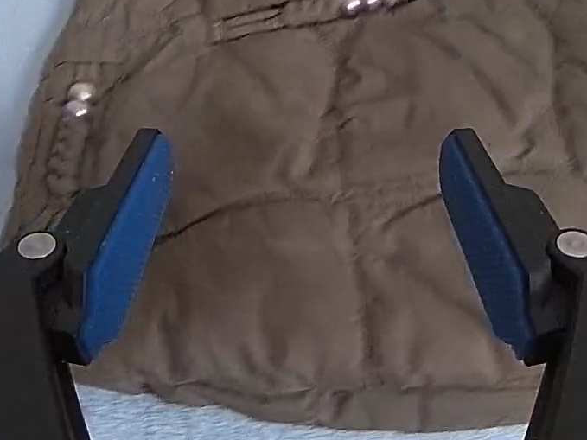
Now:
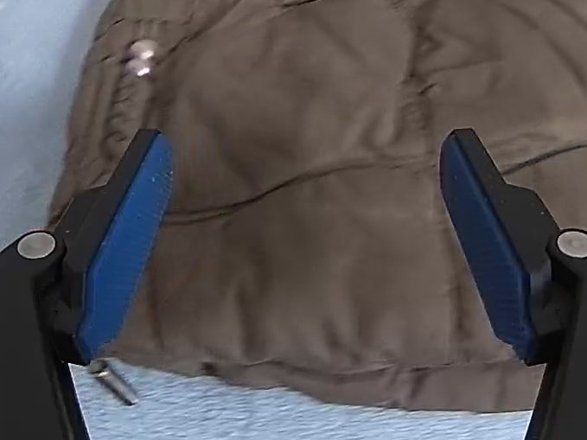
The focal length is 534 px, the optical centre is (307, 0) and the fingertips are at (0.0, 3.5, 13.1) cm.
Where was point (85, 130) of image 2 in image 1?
[28, 168]
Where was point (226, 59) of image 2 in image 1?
[154, 99]
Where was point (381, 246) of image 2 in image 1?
[295, 277]
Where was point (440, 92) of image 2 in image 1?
[358, 125]
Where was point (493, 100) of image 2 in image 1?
[410, 132]
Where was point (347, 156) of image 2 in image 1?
[265, 190]
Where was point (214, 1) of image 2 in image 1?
[149, 41]
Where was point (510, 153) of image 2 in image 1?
[422, 186]
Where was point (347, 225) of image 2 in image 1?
[263, 256]
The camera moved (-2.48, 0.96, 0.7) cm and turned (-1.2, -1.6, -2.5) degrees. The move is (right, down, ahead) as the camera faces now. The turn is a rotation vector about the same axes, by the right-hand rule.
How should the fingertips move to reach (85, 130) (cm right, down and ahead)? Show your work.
In image 1: (28, 168)
Lens distortion: too large to triangulate
Estimated depth ≈ 17.6 cm
Right of the camera ≈ -8.0 cm
Down from the camera ≈ 4.7 cm
From the fingertips = (right, down, depth) - fingertips = (-8.0, 4.7, 17.6) - (0.0, 3.5, 13.1) = (-8.0, 1.2, 4.5) cm
Would closing now pinch that exact spot? no
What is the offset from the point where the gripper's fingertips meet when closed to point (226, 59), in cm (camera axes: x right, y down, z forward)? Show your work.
In image 1: (154, 99)
Lens distortion: too large to triangulate
Estimated depth ≈ 18.8 cm
Right of the camera = (x - centre x) · depth / focal length = (226 - 307) · 18.8 / 534 = -2.9 cm
Down from the camera = (y - centre y) · depth / focal length = (59 - 0) · 18.8 / 534 = 2.1 cm
From the fingertips = (right, down, depth) - fingertips = (-2.9, 2.1, 18.8) - (0.0, 3.5, 13.1) = (-2.9, -1.4, 5.7) cm
Would closing now pinch that exact spot? no
